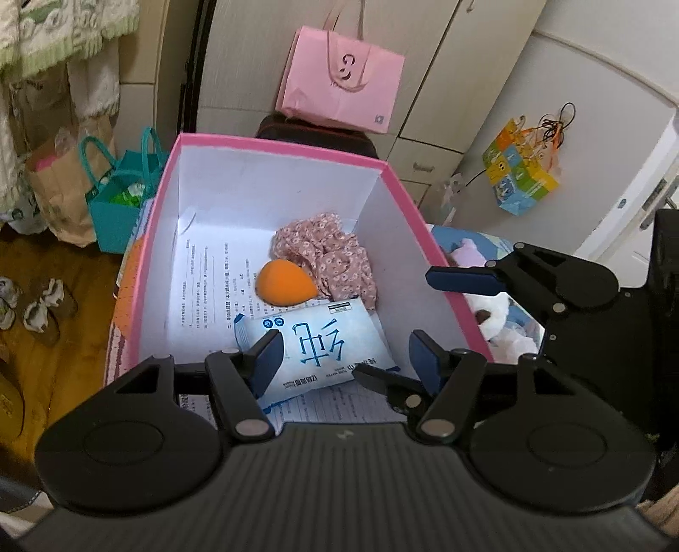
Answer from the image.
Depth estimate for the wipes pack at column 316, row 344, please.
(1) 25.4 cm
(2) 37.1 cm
(1)
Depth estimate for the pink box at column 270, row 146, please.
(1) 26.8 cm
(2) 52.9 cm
(1)
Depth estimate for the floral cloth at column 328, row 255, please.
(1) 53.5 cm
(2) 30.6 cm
(2)
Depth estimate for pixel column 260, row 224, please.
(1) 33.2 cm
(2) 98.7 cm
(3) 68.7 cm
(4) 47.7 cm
(1)
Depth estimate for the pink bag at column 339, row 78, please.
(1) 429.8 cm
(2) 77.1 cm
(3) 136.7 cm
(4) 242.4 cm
(2)
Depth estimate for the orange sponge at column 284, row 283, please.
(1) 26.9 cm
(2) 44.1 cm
(1)
